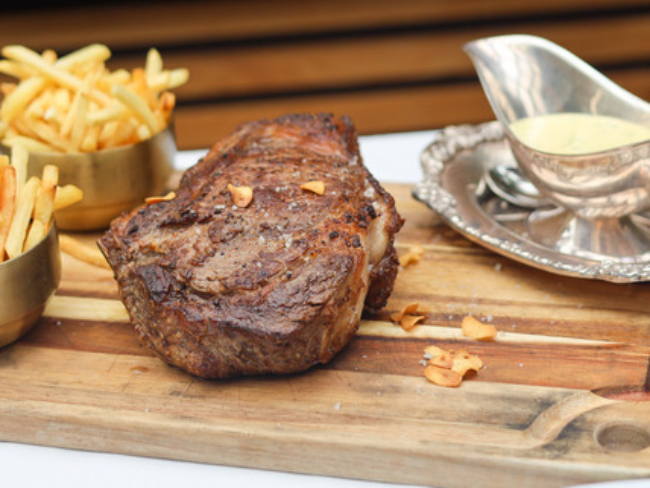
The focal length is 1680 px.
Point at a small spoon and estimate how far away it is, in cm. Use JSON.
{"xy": [536, 201], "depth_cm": 94.3}
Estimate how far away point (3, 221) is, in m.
0.804
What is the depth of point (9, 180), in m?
0.811
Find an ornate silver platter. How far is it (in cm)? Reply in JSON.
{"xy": [511, 222], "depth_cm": 92.3}
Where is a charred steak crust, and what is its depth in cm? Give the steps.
Location: (258, 251)
Edge pixels: (137, 330), (374, 181)
Apparent span = sqrt((374 - 137)^2 + (330 - 181)^2) = 280 px
True span: about 13.2 cm
Distance = focal length * true span / apparent span = 1680 * 13.2 / 280 = 79.2 cm
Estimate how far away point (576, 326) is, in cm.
82.7
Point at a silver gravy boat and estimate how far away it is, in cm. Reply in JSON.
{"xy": [588, 178], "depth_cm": 86.6}
